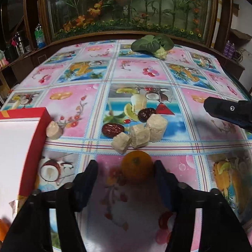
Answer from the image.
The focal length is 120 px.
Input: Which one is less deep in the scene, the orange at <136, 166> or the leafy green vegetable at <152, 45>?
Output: The orange.
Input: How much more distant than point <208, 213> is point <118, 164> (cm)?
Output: 8.3 centimetres.
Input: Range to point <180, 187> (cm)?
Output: 7.0 centimetres.
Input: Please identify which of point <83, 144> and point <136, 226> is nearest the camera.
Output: Point <136, 226>.
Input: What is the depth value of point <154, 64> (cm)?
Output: 30.3 centimetres.
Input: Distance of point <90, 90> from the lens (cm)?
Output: 21.5 centimetres.
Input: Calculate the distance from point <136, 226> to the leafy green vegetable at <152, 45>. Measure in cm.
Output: 42.8 centimetres.
